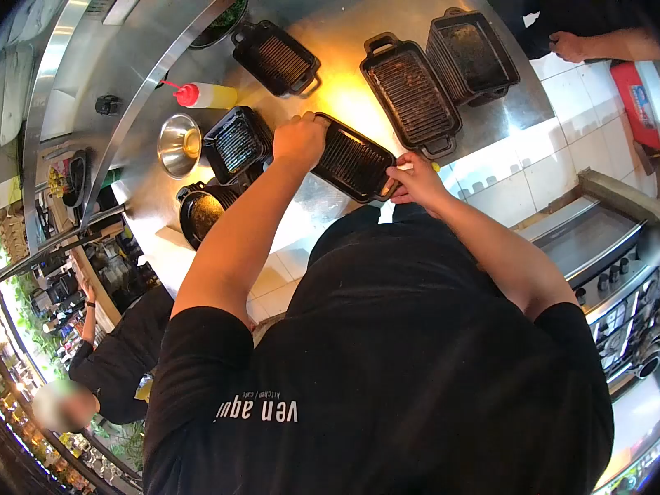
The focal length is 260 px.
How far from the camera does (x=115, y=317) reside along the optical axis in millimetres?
1097

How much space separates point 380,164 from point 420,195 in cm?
14.8

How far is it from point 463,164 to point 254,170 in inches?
43.22

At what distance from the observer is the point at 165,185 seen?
0.736 meters

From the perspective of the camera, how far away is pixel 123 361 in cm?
87.1

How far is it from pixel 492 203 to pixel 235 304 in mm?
1360

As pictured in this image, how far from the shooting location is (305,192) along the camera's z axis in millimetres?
626

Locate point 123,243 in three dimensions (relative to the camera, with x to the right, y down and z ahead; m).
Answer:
(-1.629, -0.039, 1.519)

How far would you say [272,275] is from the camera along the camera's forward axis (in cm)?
163.5

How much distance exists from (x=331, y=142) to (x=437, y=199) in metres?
0.287

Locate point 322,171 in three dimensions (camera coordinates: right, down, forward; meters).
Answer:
(-0.018, -0.180, 0.588)

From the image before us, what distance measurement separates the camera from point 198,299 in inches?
10.92

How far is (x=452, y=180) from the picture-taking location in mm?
1181

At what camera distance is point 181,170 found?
2.047 ft

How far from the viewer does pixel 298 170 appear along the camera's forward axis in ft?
1.436

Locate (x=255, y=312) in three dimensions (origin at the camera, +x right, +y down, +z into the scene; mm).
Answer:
(-542, 476, 1770)

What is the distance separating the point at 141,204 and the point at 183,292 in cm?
79.8
